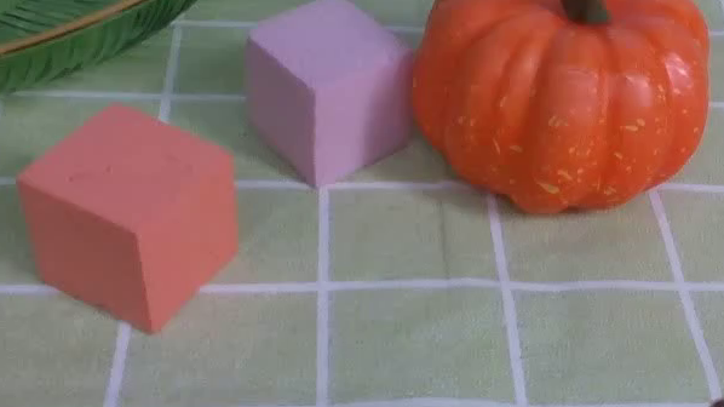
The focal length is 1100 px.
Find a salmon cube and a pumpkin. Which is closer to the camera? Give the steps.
Salmon cube: pixel (128, 212), depth ≈ 25.0 cm
Pumpkin: pixel (561, 79), depth ≈ 27.7 cm
Depths: 25.0 < 27.7
Closer to the camera: salmon cube
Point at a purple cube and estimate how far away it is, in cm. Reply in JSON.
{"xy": [329, 85], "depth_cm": 29.0}
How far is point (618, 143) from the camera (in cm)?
28.5
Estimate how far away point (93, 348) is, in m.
0.266
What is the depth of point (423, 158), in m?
0.325
